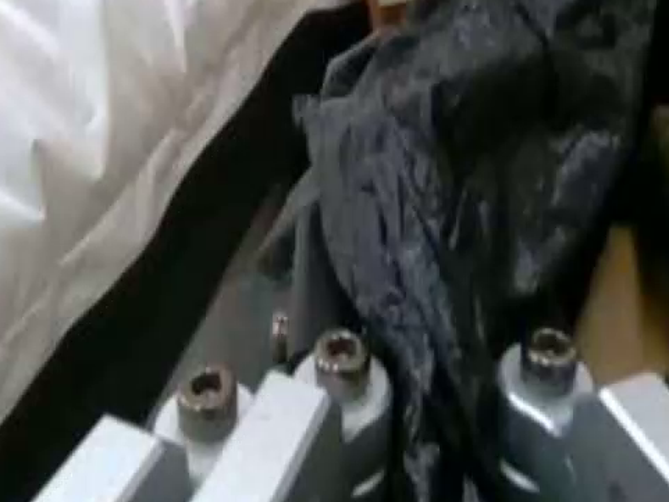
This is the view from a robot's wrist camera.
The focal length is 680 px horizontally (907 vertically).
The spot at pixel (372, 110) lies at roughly 113 mm from the camera.
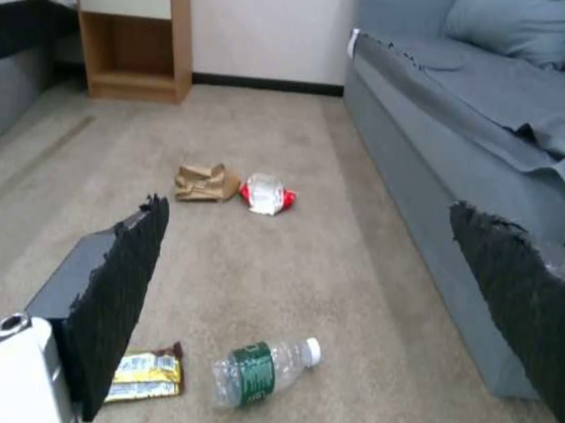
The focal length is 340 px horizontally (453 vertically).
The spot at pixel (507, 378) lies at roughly 520 mm from the camera.
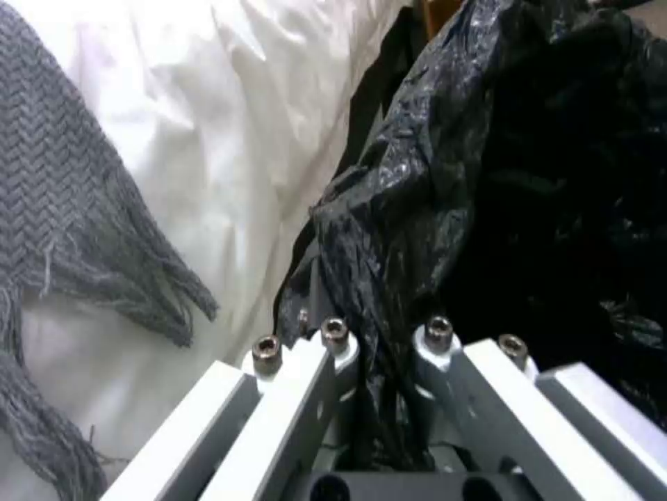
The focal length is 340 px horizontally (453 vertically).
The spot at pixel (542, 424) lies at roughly 65 mm from the camera.
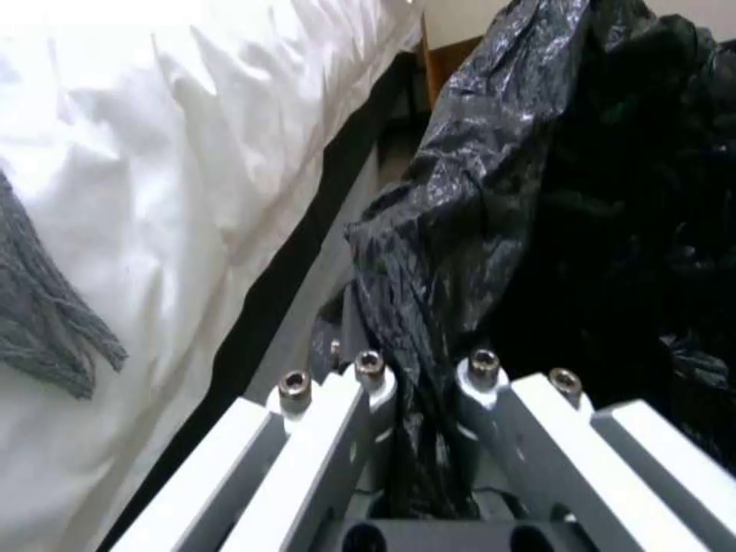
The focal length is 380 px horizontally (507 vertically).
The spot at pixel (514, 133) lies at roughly 122 mm from the camera.
